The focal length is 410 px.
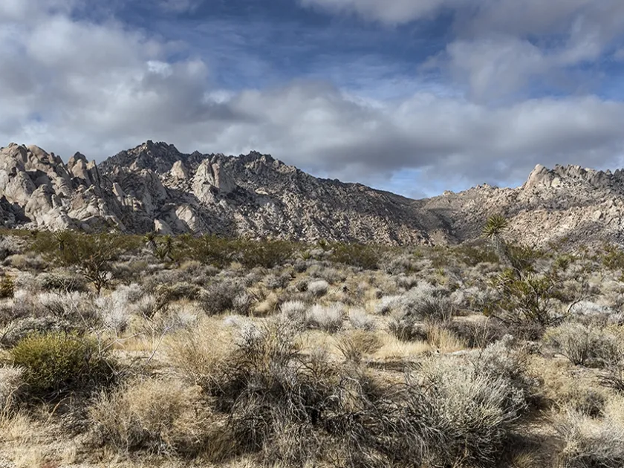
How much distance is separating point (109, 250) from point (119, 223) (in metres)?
56.4

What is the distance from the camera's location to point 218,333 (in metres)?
5.58

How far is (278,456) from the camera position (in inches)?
166

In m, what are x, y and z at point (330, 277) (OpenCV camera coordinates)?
(0.80, 1.93, 18.22)

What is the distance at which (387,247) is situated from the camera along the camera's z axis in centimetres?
3601

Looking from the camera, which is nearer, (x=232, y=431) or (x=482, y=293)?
(x=232, y=431)

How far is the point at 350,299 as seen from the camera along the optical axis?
13.4 metres

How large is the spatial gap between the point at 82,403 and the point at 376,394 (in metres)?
3.54

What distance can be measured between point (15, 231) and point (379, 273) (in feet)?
114

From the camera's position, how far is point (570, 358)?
274 inches

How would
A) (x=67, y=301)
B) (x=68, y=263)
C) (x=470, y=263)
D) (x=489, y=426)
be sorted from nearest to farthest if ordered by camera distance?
(x=489, y=426) < (x=67, y=301) < (x=68, y=263) < (x=470, y=263)

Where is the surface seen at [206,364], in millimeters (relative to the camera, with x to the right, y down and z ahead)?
(-1322, 1624, 5074)

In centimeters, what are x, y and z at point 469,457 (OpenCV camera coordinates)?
(159, 227, 427)

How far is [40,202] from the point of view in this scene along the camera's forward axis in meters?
74.3

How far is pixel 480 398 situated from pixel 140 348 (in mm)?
5090

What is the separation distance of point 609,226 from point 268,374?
278 feet

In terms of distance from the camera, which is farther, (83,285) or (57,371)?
(83,285)

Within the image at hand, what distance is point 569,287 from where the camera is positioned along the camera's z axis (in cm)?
1639

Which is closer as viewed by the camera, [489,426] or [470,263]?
[489,426]

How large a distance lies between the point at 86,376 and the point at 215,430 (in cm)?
197

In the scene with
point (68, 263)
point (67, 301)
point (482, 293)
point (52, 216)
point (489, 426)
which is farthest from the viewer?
point (52, 216)

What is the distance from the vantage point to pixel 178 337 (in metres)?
5.47

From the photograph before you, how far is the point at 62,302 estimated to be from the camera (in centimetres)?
889
